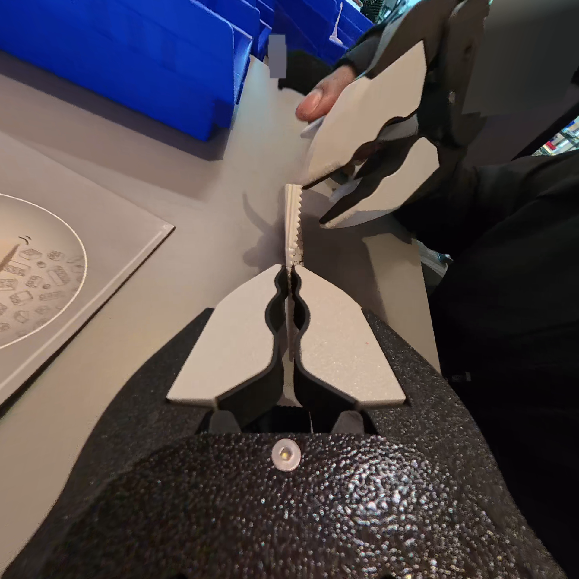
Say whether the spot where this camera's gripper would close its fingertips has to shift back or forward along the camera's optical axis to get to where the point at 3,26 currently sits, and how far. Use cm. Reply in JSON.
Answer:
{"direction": "forward", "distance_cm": 4.4}

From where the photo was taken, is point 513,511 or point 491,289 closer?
point 513,511

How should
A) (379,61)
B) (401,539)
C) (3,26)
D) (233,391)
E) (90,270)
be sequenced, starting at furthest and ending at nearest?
1. (3,26)
2. (90,270)
3. (379,61)
4. (233,391)
5. (401,539)

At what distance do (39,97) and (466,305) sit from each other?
444 millimetres

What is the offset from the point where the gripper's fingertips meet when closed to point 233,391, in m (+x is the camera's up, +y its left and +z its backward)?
(-0.038, 0.014, 0.078)

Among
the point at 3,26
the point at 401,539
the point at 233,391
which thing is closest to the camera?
the point at 401,539

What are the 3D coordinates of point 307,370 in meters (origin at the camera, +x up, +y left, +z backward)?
(-0.023, -0.005, -0.070)

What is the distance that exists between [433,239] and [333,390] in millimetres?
394

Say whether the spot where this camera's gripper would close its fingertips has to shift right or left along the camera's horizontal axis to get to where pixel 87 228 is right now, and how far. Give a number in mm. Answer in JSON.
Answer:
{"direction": "left", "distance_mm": 135}

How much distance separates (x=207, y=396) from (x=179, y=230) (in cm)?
16.7

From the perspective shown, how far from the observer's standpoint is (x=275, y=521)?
41 millimetres

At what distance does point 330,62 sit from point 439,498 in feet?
2.58

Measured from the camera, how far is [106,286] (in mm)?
151

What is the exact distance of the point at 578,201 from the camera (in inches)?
9.49

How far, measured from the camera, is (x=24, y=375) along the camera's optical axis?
0.375 ft

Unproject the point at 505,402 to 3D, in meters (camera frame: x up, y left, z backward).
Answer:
(-0.095, -0.182, -0.204)

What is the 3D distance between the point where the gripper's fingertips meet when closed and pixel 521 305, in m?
0.24

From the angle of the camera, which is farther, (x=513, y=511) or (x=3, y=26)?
(x=3, y=26)

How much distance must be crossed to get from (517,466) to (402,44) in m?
0.29

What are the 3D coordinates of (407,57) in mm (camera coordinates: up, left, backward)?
(117, -59, -122)

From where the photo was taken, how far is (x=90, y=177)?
183 mm

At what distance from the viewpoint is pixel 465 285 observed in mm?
288

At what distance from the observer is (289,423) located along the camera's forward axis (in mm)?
162

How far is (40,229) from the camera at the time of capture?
0.493 ft

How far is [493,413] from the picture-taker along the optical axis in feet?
0.68

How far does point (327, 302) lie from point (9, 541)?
6.12 inches

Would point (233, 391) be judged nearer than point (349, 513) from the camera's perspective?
No
